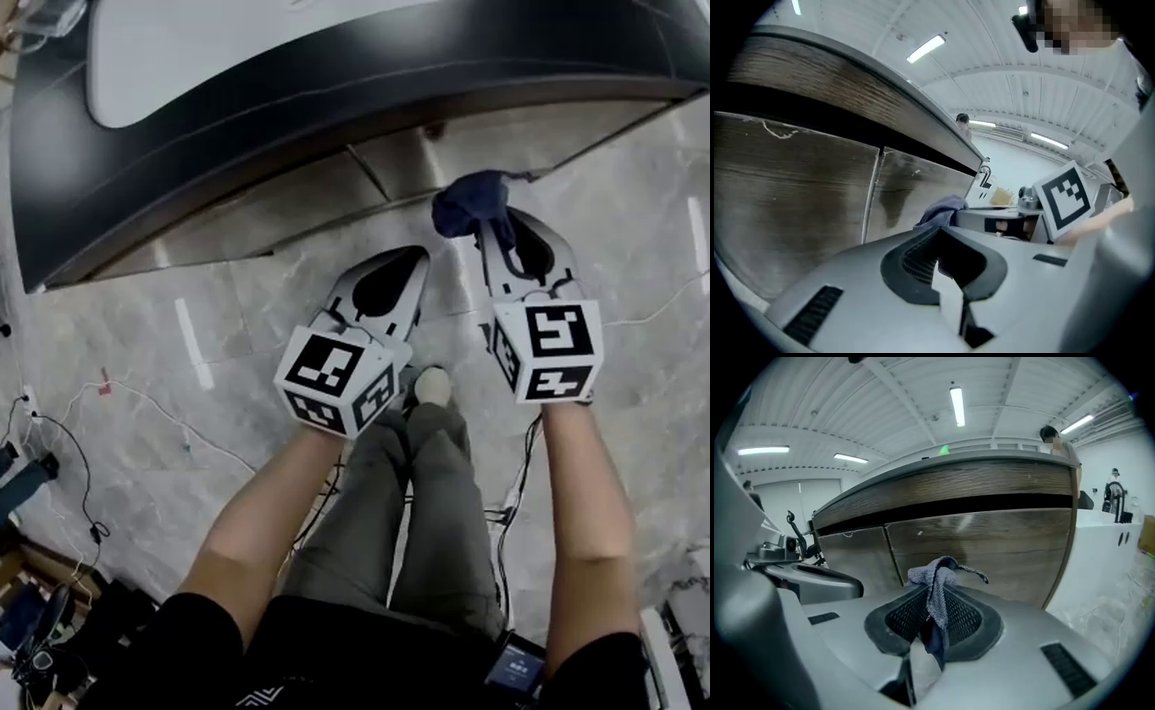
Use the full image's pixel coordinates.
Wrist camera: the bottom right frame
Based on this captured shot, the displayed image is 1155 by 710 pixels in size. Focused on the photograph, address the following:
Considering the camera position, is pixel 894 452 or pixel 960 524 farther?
pixel 894 452

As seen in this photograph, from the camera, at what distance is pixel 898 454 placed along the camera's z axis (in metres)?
3.267

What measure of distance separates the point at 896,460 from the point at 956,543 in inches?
180.11

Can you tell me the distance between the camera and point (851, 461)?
283.1 centimetres

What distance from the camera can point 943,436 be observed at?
2.573 m

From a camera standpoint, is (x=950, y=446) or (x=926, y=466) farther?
(x=950, y=446)

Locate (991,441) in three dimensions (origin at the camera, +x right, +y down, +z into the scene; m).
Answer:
(1.875, -2.948, 2.515)

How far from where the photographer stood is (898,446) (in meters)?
2.816

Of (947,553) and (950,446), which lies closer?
(947,553)

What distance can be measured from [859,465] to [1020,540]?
17.312ft

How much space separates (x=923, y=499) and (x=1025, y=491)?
0.526 feet

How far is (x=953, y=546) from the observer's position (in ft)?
0.580

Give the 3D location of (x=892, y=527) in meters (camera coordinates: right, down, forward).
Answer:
(-0.083, -0.007, 0.195)

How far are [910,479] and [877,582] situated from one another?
279mm

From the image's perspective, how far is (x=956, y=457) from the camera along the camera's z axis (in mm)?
134

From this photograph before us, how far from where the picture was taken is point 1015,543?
150 millimetres

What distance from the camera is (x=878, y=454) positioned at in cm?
284.6

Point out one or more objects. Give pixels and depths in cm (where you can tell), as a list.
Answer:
- tap (1115,498)
- cloth (936,587): 9.4 cm
- brown wood-grain cabinet doors (982,542): 16.3 cm
